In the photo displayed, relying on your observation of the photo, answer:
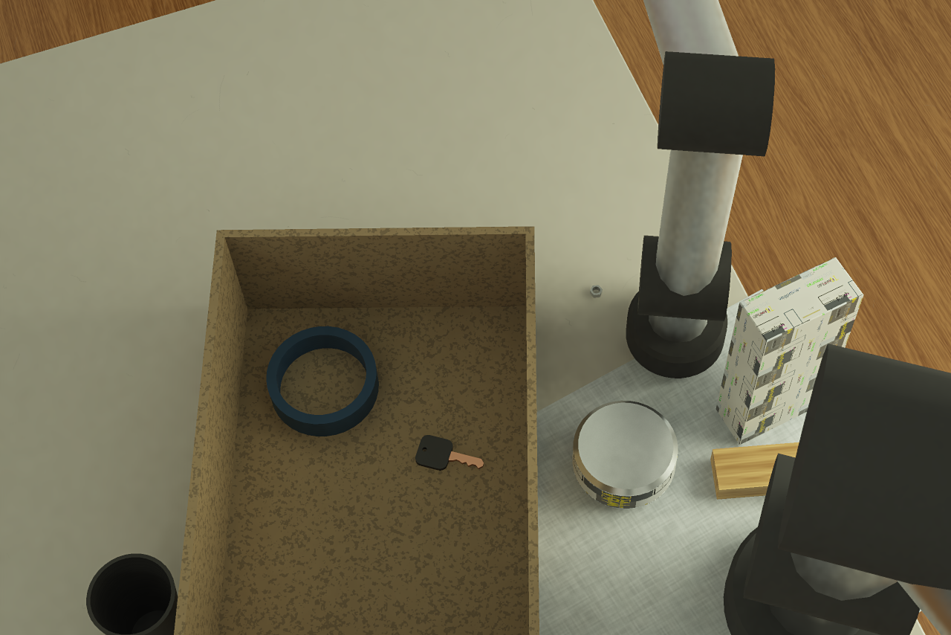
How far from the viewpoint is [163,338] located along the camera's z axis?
1.382 metres

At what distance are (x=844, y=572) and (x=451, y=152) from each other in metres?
0.664

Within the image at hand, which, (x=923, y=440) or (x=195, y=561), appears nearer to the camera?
(x=923, y=440)

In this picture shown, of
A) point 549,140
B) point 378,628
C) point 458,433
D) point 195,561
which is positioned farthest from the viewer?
point 549,140

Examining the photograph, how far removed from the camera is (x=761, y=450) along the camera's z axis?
4.223 ft

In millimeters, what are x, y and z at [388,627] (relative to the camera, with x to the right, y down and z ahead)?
(-69, 244, 1241)

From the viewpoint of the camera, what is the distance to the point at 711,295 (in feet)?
4.095

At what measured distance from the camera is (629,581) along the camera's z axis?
4.123 ft

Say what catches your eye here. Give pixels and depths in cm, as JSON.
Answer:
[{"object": "can", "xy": [625, 454], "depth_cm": 127.3}]

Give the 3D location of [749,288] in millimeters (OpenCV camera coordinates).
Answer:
(406, -42, 2340)

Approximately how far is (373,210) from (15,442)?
1.230 feet

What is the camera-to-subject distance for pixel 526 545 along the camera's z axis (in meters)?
1.271

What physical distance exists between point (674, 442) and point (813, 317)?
17.6 centimetres

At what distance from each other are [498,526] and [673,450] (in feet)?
0.507

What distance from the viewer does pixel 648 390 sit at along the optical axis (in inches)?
52.74

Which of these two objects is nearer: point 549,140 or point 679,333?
point 679,333

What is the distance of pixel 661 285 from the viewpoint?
125.0 cm

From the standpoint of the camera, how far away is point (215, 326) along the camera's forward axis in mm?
1248
